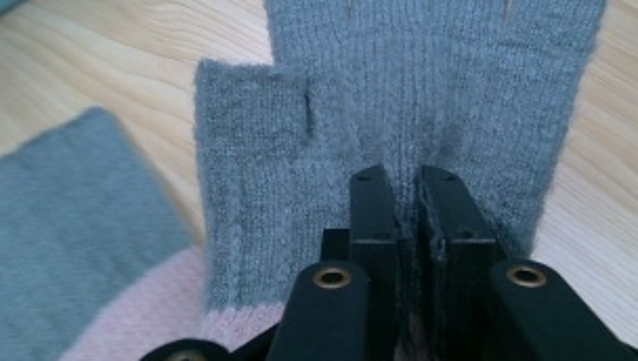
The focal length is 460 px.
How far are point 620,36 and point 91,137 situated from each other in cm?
29.6

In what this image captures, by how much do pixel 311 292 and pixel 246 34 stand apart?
230mm

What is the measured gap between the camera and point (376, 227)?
79mm

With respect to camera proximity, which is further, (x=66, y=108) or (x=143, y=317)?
(x=66, y=108)

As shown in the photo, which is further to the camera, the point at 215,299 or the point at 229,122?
the point at 215,299

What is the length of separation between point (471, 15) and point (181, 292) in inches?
6.30

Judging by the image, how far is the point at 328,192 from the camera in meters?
0.129

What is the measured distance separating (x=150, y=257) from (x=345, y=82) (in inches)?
5.27

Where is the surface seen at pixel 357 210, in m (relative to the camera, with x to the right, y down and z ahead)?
(0.007, 0.006, 0.085)

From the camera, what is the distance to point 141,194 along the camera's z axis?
0.227 metres

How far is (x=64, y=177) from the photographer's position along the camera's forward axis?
0.764 feet

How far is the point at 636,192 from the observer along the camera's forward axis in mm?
206

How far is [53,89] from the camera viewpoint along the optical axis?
262 mm

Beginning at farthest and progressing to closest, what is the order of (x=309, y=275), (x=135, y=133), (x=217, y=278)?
1. (x=135, y=133)
2. (x=217, y=278)
3. (x=309, y=275)

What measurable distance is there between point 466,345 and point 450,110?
0.224ft

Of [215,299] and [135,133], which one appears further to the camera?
[135,133]

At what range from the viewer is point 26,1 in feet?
0.963

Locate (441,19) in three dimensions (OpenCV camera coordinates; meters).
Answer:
(0.034, -0.045, 0.123)

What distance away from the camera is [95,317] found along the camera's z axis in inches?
7.98

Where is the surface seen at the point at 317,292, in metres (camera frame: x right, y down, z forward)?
(0.000, 0.016, 0.066)

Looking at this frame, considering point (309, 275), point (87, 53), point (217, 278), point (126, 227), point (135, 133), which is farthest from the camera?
point (87, 53)

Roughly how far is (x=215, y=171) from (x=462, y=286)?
80mm

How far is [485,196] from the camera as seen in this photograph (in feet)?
0.395
